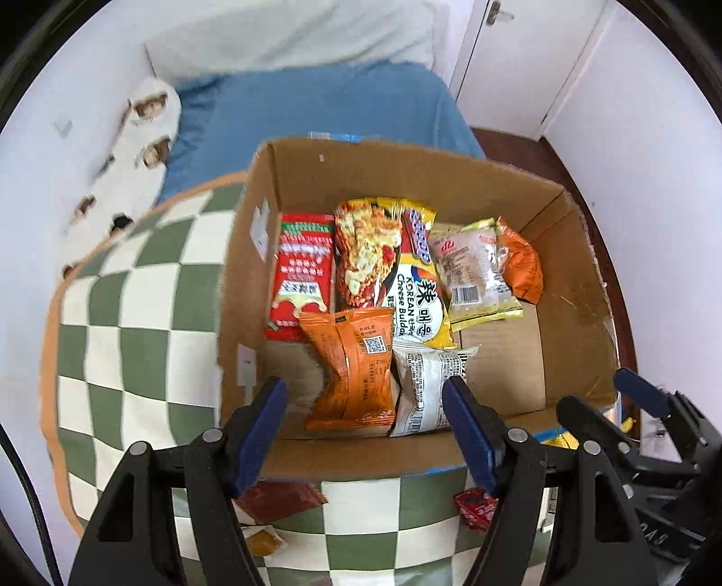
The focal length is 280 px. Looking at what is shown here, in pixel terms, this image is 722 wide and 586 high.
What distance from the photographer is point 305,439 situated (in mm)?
283

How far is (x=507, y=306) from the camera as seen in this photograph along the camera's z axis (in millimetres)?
332

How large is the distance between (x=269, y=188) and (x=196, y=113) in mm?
1420

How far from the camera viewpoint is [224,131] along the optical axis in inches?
39.80

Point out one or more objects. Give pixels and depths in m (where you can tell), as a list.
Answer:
- yellow Korean noodle packet (406, 293): 0.310 m
- white packet (424, 392): 0.283 m
- clear packet (479, 275)
- blue sheet (316, 108): 1.080 m
- orange packet (352, 374): 0.264 m
- red packet (303, 271)

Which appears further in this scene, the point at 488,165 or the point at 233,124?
the point at 233,124

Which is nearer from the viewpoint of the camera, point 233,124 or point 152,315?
point 152,315

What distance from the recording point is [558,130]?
178.3 cm

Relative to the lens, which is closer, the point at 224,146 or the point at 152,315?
the point at 152,315

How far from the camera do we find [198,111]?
3.432 ft

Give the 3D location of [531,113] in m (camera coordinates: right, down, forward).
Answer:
(1.465, -1.741, 1.788)

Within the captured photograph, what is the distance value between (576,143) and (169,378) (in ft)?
9.476

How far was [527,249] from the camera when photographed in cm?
34.9

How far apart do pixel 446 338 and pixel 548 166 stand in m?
2.562

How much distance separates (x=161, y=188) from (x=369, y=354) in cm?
125.1

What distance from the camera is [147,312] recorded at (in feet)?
0.968

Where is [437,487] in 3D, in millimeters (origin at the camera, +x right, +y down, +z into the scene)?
(90, 244, 312)

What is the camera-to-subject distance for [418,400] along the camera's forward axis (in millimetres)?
281
